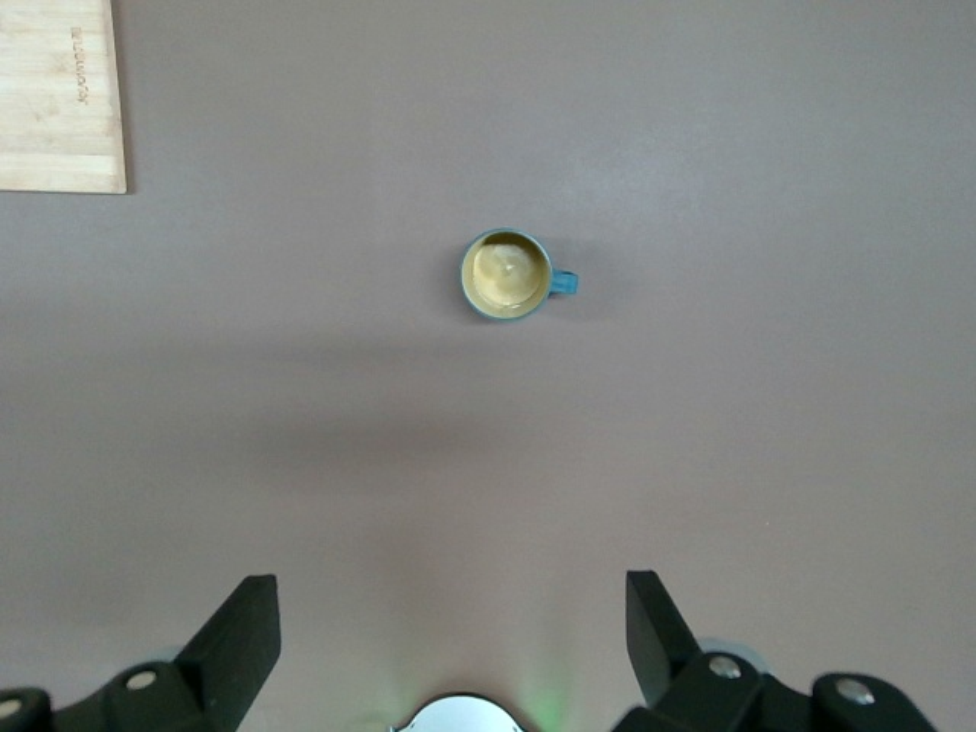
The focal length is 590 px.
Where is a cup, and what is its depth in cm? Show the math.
Location: (510, 278)
Endpoints: (482, 313), (542, 246)
Size in the image = sqrt((542 - 482)^2 + (313 - 246)^2) = 90 px
True size: about 8.8 cm
Depth = focal length * true size / size in the image = 590 * 8.8 / 90 = 57.7 cm
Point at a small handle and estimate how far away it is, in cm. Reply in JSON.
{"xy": [565, 281], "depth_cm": 58.7}
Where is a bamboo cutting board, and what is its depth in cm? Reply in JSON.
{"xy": [58, 80], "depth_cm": 58.4}
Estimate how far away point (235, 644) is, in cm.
12.5
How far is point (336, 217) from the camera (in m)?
0.608
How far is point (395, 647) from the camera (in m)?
0.703
